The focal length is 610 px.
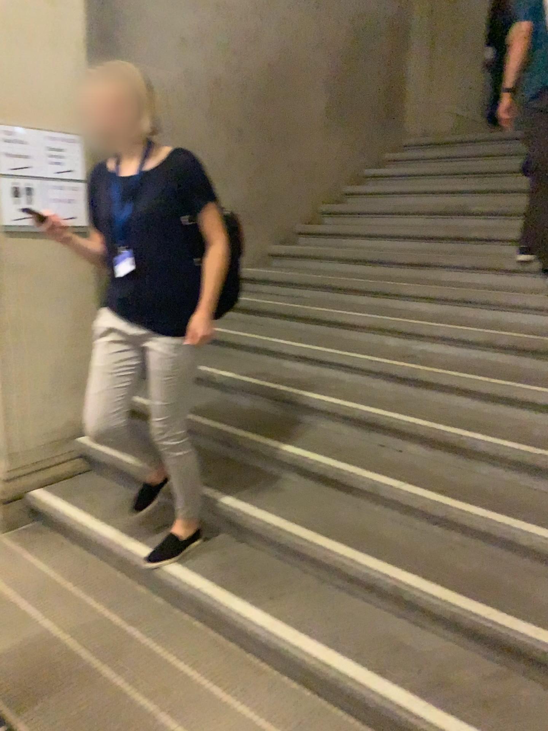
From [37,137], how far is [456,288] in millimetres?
2338

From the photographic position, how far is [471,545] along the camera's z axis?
2145 mm

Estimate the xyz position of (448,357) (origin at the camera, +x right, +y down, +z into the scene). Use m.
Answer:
(0.86, 0.00, 2.97)

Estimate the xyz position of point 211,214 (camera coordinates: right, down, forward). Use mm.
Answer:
(-219, -508, 2148)

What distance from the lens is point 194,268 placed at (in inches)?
85.4

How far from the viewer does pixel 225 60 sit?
3951 millimetres

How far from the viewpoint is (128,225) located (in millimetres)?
2070

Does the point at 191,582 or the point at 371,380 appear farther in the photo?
the point at 371,380

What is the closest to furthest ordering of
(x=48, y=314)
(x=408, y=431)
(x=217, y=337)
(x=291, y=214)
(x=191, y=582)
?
(x=191, y=582) → (x=408, y=431) → (x=48, y=314) → (x=217, y=337) → (x=291, y=214)

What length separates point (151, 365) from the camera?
221cm

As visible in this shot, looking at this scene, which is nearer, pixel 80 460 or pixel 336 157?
pixel 80 460

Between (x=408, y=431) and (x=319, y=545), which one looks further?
(x=408, y=431)

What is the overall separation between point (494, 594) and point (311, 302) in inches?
87.3

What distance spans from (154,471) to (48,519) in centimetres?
56

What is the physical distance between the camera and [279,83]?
4.32m

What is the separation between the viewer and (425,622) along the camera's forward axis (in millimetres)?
1996

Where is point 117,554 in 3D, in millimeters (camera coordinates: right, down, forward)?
(-637, 802, 2473)

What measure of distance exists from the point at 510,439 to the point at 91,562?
6.03 ft

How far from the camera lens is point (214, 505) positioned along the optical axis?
2.64 meters

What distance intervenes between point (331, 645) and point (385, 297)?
227cm

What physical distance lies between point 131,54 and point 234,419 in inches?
85.3

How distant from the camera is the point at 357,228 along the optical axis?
441 centimetres

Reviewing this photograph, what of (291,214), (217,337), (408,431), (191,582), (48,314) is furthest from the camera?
(291,214)
